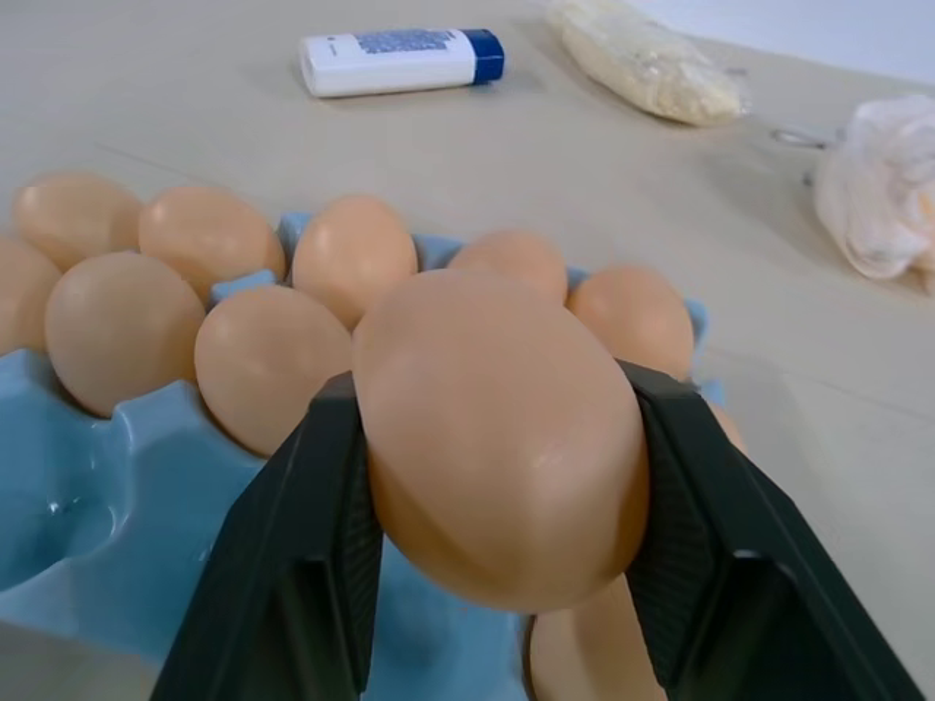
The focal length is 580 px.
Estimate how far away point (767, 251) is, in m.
0.282
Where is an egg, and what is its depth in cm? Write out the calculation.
Location: (501, 415)
Edge pixels: (369, 459), (641, 417)
Size in pixels = sqrt((641 - 369)^2 + (459 - 417)^2) = 275 px
Physical size: about 3.6 cm
Depth = focal length * physical size / size in pixels = 580 * 3.6 / 275 = 7.6 cm
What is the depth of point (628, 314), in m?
0.176
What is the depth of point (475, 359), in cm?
7.4
